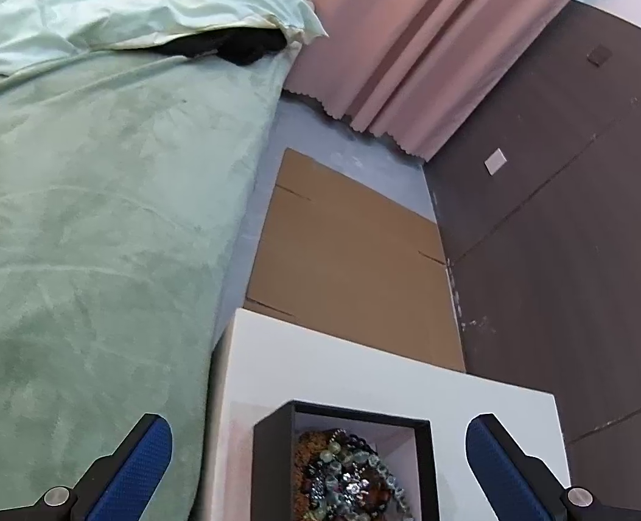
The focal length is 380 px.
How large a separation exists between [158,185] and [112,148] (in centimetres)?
7.0

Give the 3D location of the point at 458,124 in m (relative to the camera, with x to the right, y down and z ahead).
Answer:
(0.615, -0.628, 1.534)

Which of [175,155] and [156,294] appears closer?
[156,294]

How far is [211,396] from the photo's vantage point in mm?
247

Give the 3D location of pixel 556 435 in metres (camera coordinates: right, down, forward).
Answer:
(0.313, 0.217, 0.379)

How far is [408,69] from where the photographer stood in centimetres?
133.9

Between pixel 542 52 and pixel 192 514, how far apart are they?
5.809 ft

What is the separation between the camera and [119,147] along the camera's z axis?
0.32 m

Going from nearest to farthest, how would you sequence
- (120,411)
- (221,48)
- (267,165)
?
(120,411)
(221,48)
(267,165)

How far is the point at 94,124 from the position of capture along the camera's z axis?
0.32 meters

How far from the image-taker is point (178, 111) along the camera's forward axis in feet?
1.32

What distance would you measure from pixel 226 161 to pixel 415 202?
1250 millimetres

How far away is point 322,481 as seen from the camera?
0.20 meters

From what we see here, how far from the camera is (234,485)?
0.20 m

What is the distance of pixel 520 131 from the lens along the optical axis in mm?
1203

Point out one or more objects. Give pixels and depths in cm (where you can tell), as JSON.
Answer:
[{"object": "dark wall panel", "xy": [618, 222], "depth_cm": 73.0}, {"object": "green cover", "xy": [10, 252], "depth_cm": 20.4}, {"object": "black box", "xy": [271, 496], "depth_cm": 17.0}, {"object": "white table", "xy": [375, 375], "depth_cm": 30.5}, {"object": "grey bead bracelet", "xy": [393, 503]}]

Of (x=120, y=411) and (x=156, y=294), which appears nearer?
(x=120, y=411)

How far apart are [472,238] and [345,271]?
0.53 meters
